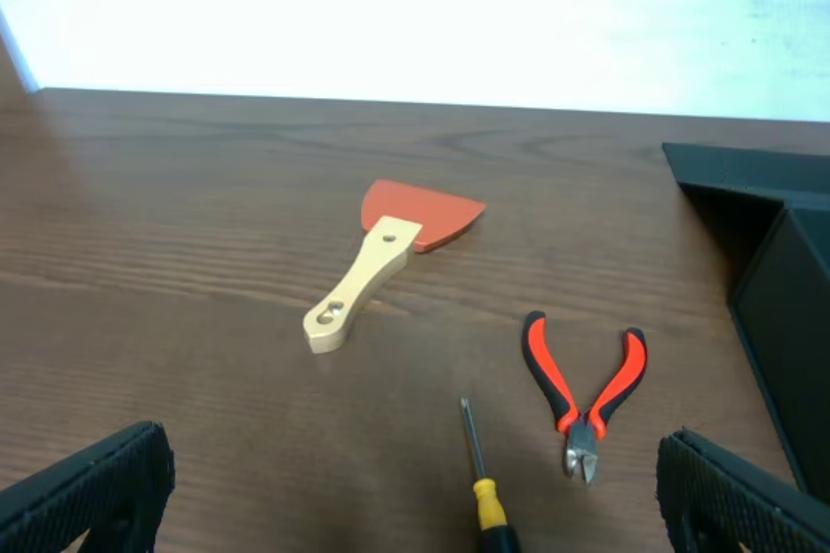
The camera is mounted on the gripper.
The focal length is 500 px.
Query: what's the in-plane offset to the screwdriver near (494, 513) from the tool tip's line
(Unit: mm) Roughly is fine.
Result: Right: 35mm / down: 118mm
Query: is the gripper right of the pliers near (583, 427)
True or false?
Result: False
Query: How far should I advance the hand so its fingertips are level with the pliers near (583, 427)? (Unit: mm) Roughly is fine.
Result: 124mm
Query: How far should I advance the hand so its fingertips are level with the screwdriver near (494, 513)? (Unit: mm) Roughly is fine.
Result: 80mm
Query: In the approach direction, what's the distance between the fingertips and the orange scraper near (415, 217)? (Unit: mm) Roughly is fine.
Result: 297mm
